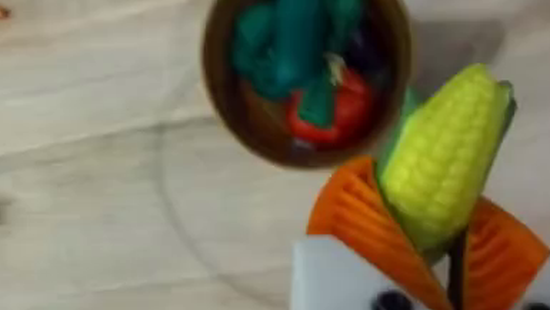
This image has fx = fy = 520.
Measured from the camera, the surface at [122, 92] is 48 cm away.
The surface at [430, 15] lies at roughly 44 cm from the camera.
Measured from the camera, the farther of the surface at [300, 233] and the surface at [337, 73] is the surface at [300, 233].
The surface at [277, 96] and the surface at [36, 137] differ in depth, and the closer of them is the surface at [277, 96].
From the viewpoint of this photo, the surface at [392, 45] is 36 cm away.
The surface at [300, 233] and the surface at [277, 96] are 13 cm apart.
